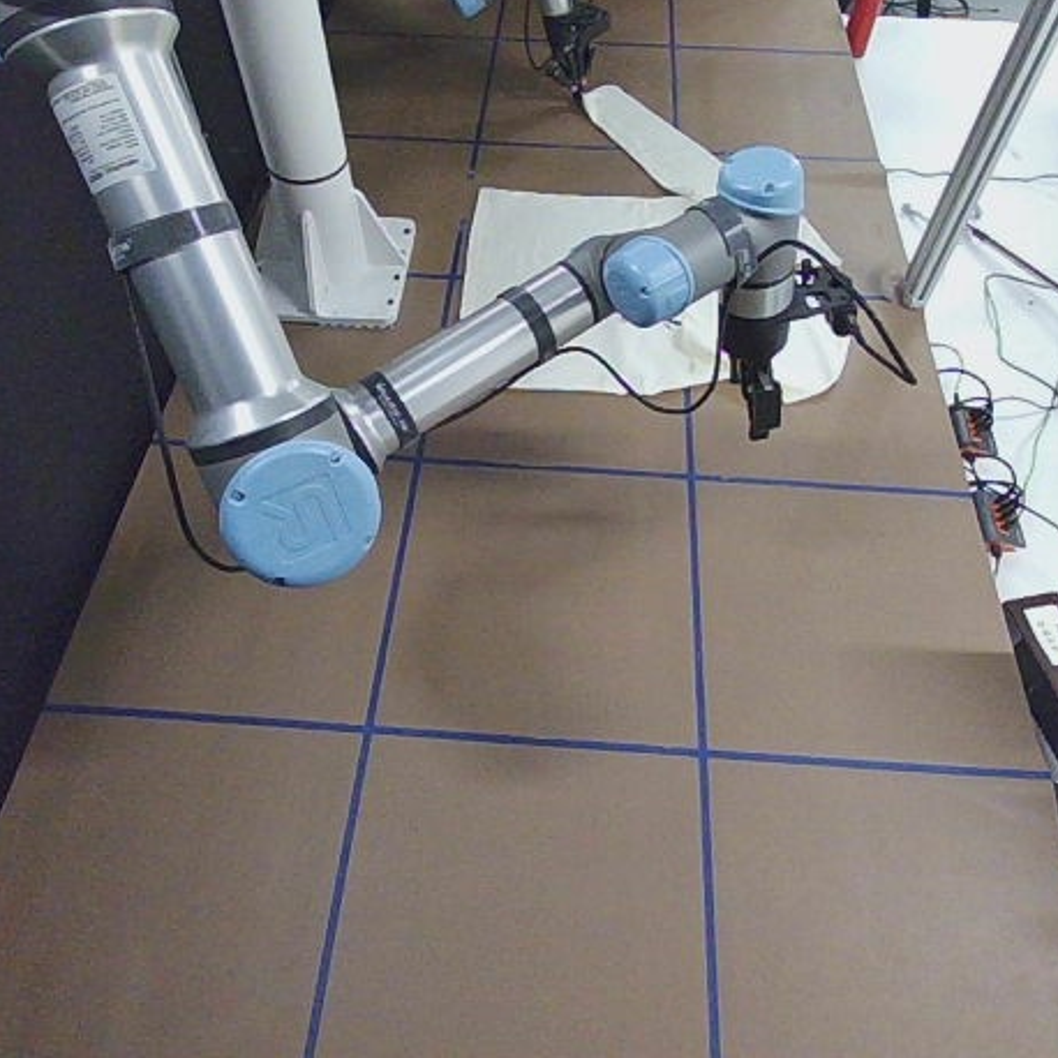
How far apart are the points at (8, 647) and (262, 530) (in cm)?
62.7
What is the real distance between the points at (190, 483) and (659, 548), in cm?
67.3
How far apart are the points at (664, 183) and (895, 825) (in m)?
1.18
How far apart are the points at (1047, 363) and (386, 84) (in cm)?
142.0
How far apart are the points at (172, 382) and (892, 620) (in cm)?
111.8
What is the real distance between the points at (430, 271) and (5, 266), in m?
0.68
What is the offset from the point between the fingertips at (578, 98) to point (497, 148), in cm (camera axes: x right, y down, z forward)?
-16.5, 13.7, -7.8
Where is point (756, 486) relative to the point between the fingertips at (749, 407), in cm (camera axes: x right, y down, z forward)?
6.7, 9.2, 22.2
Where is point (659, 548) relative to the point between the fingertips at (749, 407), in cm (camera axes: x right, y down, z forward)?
-8.3, 17.7, 15.9
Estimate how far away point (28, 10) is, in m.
0.52
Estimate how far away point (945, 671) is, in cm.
106.5
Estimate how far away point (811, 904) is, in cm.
91.2
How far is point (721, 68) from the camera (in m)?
1.87
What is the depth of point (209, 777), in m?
0.99
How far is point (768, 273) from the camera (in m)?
0.80
